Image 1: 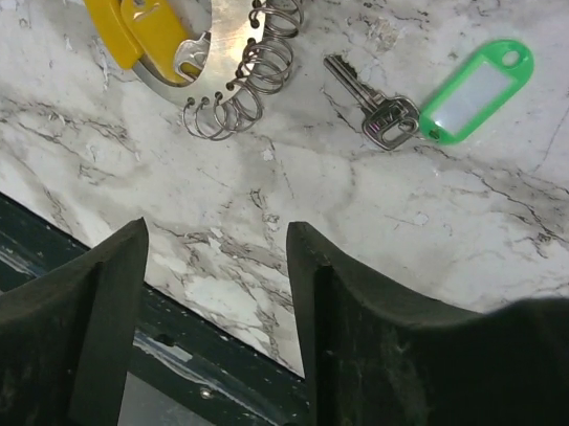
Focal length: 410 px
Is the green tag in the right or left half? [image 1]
right
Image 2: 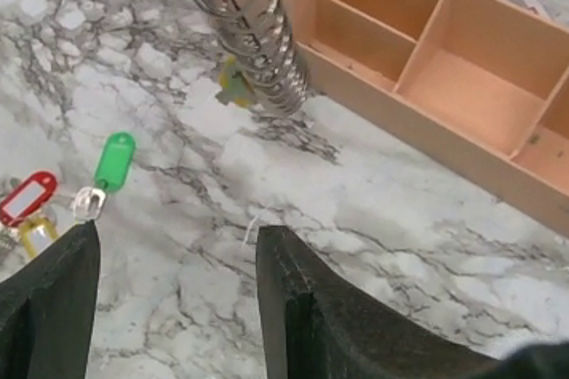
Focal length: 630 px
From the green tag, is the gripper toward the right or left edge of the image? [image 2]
right
